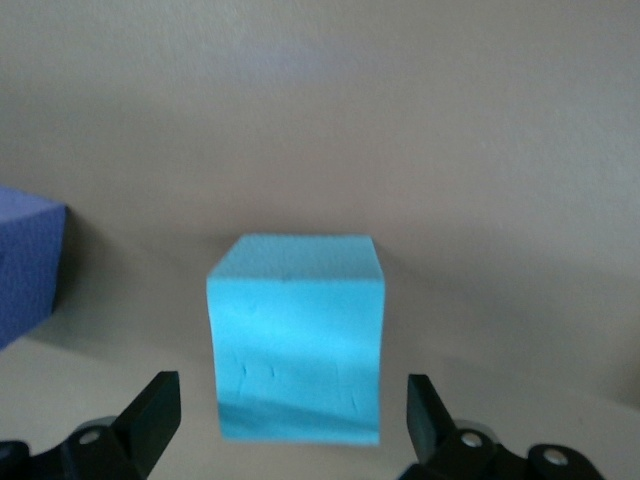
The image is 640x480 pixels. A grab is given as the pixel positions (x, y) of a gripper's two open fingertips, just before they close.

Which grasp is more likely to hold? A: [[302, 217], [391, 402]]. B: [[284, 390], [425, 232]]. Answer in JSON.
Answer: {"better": "A", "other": "finger_hits_object"}

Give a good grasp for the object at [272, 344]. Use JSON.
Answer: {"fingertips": [[197, 325], [410, 341]]}

